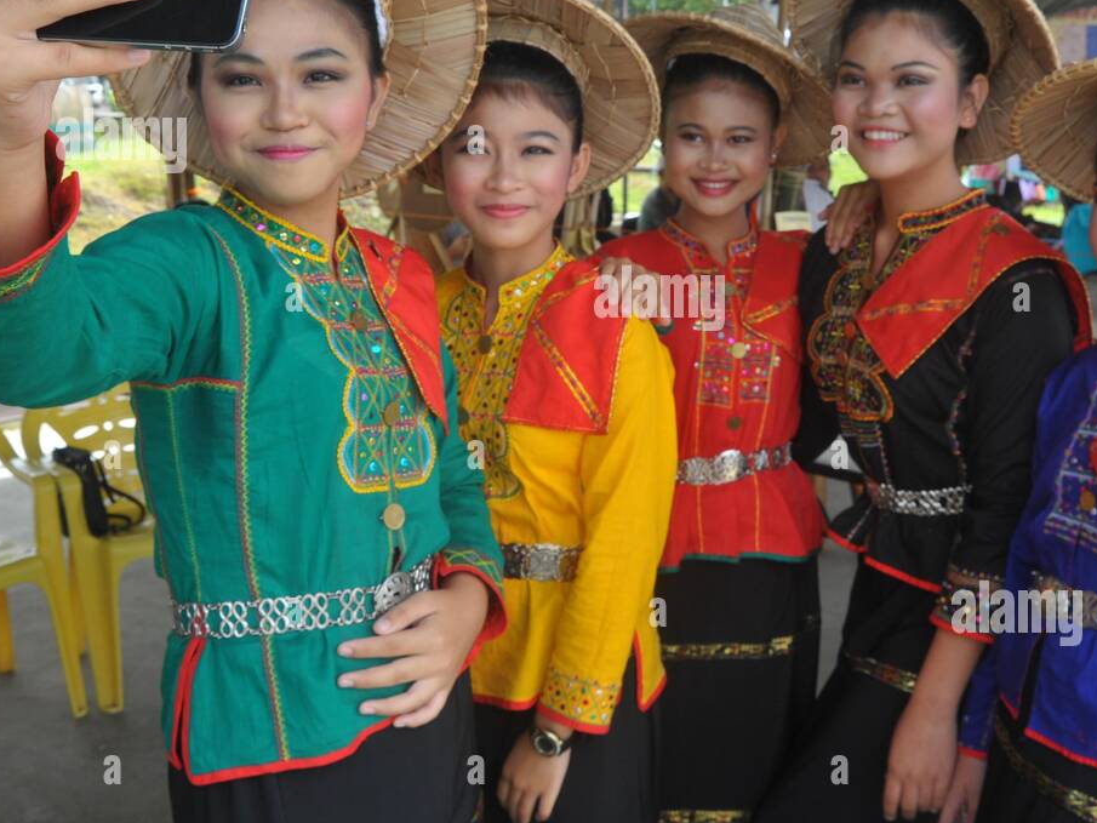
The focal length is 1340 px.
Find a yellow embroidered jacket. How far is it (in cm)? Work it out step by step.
Position in the image: (569, 486)
Edge pixels: (549, 259), (592, 732)
Size in the image = √((592 − 549)² + (732 − 259)²) = 475 px
Real size ≈ 44.5 cm
Depth = focal length × real size ÷ size in the image = 1340 × 44.5 ÷ 475 = 125.5 cm
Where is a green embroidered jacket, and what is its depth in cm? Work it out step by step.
Position in the image: (249, 435)
Edge pixels: (50, 133), (386, 724)
Size in the image = √((386 − 50)² + (724 − 133)²) = 680 px
Real size ≈ 48.7 cm
Depth = focal length × real size ÷ size in the image = 1340 × 48.7 ÷ 680 = 96.0 cm
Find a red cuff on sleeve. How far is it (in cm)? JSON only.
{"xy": [55, 198], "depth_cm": 75.9}
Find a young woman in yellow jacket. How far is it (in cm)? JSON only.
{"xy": [558, 413], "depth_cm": 124.2}
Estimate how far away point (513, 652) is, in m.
1.26
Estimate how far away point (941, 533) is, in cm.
134.4
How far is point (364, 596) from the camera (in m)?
1.00
